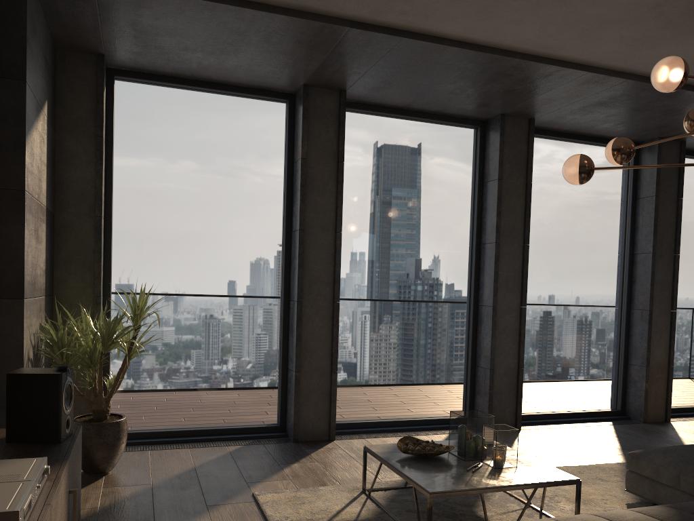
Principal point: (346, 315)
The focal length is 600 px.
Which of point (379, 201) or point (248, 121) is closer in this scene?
point (248, 121)

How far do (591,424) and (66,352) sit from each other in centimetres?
502

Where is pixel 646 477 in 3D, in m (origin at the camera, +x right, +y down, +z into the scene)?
(1.87, 1.01, 3.74)

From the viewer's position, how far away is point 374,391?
5644 millimetres

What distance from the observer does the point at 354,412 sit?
18.3ft

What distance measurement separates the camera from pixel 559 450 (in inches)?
202

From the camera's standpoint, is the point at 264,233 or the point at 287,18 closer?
the point at 287,18

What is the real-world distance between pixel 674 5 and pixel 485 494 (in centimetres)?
318

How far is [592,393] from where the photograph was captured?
649 centimetres

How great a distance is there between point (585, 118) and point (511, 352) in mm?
2324

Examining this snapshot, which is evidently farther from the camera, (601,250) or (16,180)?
(601,250)

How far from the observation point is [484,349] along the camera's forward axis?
5.80 metres

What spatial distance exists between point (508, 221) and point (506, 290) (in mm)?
654

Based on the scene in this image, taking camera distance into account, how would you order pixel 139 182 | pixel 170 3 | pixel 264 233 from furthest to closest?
1. pixel 264 233
2. pixel 139 182
3. pixel 170 3

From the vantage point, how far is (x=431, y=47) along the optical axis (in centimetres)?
415

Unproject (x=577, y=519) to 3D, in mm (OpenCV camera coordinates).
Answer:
(982, 866, 2546)

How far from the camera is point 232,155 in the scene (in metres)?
5.10

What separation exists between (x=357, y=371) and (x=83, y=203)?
2.71 m

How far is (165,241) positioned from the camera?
16.3 feet

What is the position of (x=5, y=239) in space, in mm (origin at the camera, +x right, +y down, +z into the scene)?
(-1875, -415, 3289)

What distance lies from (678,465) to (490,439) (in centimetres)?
114

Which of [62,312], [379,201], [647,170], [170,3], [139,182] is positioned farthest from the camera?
[647,170]

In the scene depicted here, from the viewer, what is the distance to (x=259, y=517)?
341cm
